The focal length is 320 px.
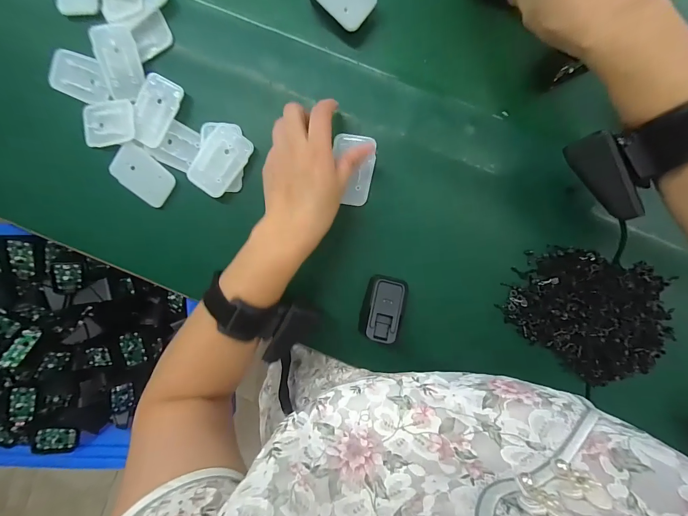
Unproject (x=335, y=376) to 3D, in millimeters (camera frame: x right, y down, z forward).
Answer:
(-9, 135, 369)

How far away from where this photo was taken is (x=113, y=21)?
0.313m

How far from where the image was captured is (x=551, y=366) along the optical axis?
347mm

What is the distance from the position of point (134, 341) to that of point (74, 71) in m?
0.417

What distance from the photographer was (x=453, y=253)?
0.361m

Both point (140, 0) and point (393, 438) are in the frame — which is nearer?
point (393, 438)

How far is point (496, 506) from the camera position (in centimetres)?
15.7

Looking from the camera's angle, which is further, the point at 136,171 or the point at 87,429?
the point at 87,429

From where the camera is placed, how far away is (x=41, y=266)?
0.501 m

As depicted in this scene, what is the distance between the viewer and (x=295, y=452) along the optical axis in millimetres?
192

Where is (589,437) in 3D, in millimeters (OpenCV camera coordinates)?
(144, 105, 189)

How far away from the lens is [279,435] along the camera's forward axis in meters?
0.201

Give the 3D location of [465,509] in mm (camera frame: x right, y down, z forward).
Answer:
(59, 122, 157)

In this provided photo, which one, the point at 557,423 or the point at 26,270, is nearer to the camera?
the point at 557,423

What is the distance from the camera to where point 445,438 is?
0.676 ft

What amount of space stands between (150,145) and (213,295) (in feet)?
0.598

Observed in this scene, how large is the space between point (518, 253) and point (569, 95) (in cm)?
15.8

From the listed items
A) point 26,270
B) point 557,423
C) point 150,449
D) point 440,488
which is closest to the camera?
point 440,488

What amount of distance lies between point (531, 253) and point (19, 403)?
76.0 centimetres

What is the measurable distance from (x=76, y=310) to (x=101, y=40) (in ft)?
1.417

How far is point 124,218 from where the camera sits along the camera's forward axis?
684 mm

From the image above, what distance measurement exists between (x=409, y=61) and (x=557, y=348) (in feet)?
1.101

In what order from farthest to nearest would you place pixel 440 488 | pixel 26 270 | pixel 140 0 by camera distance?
pixel 26 270 → pixel 140 0 → pixel 440 488
